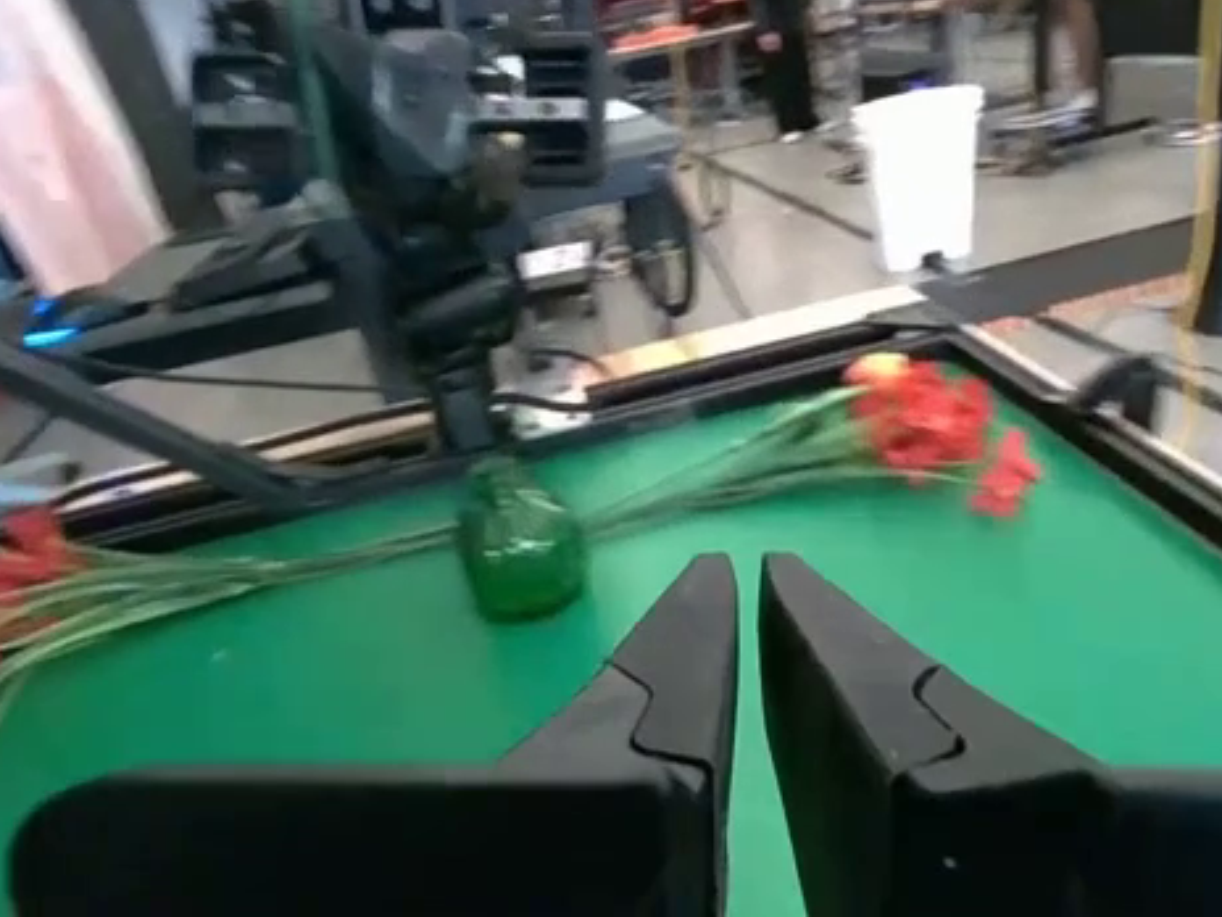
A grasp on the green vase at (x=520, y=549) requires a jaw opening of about 6.7 centimeters.
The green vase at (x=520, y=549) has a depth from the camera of 45.8 centimeters.
